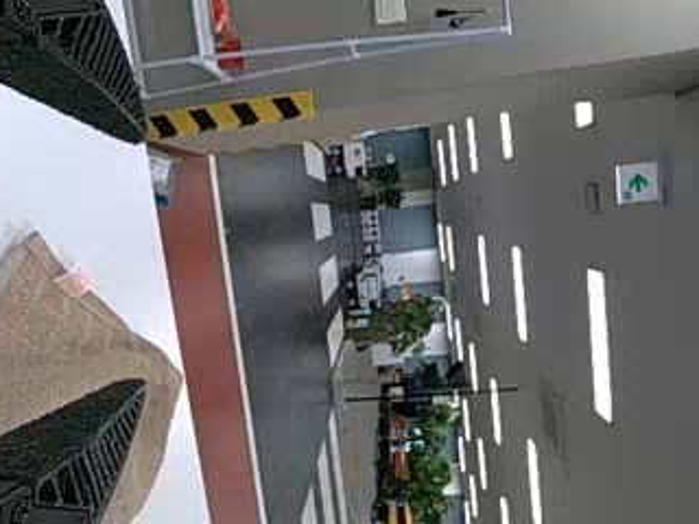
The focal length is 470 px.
[request] camera distance: pixel x=437, y=197 less than the towel near x=36, y=328?
[reply] No
[request] What distance separates pixel x=520, y=31 from the camera, in feet? A rough figure will do.
[reply] 6 feet
[request] How far does the camera sit from pixel x=195, y=114, in feet? A rough figure will do.
[reply] 7 feet
[request] Give the depth of pixel x=558, y=426 relative to the camera. Answer in feet. A rough figure will do.
[reply] 18 feet
[request] how far is the towel near x=36, y=328 from pixel x=258, y=463 in real life
Answer in feet. A rough figure will do.
[reply] 11 feet
[request] Estimate how far from the lens pixel x=258, y=463 is. Answer in feet. A rough figure will do.
[reply] 11 feet
[request] Does the camera see pixel x=55, y=236 at a greater distance than pixel x=138, y=300?
[reply] No
